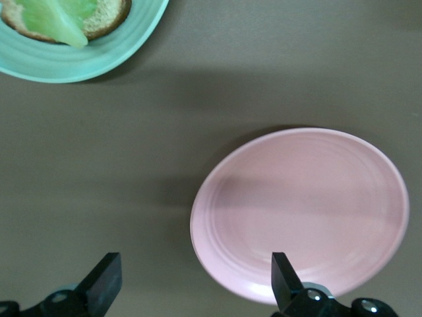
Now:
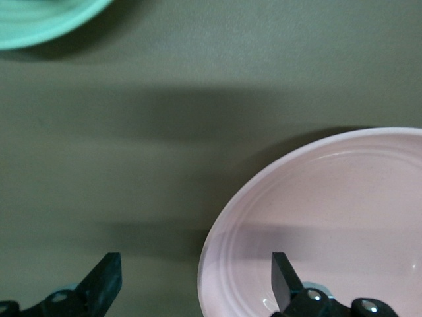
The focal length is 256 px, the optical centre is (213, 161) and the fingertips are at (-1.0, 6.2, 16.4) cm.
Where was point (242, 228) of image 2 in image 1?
[229, 181]
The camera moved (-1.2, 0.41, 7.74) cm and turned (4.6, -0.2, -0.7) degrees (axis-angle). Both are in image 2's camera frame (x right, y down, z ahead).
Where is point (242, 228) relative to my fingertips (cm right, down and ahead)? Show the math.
In image 1: (229, 181)
Lens distortion: too large to triangulate
Depth by eye ≈ 16.0 cm
Right of the camera = (x - centre x) · depth / focal length = (242 - 213) · 16.0 / 256 = 1.8 cm
Down from the camera = (y - centre y) · depth / focal length = (228 - 161) · 16.0 / 256 = 4.2 cm
From the fingertips = (right, down, depth) - fingertips = (1.8, 4.2, 16.0) - (-1.0, 6.2, 16.4) = (2.8, -2.0, -0.4) cm
Between the fingers? no
